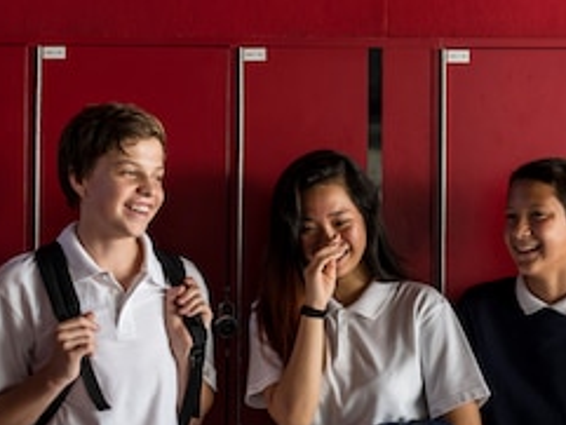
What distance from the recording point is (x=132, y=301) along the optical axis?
7.03 ft

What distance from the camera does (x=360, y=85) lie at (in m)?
2.52

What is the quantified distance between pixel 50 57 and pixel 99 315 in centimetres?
71

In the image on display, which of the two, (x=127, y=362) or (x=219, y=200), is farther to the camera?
(x=219, y=200)

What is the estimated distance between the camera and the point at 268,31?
2560mm

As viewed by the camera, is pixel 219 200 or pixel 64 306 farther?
pixel 219 200

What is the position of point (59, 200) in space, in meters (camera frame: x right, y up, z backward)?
(-0.53, 0.03, -2.51)

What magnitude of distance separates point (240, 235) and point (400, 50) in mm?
582

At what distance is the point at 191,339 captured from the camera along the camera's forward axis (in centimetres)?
220

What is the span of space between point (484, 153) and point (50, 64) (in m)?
1.05

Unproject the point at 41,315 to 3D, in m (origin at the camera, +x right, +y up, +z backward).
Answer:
(-0.49, -0.21, -2.14)

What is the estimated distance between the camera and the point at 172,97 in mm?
2515

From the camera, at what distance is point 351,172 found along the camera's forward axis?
228 cm

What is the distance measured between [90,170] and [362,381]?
707mm

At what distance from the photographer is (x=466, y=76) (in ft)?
8.29

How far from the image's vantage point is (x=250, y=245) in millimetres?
2488

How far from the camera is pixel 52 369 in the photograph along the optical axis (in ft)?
6.72

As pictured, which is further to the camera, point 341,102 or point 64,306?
point 341,102

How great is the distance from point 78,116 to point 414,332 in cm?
83

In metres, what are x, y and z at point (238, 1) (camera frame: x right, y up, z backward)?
(-0.11, 0.51, -2.57)

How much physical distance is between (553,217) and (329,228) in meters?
0.49
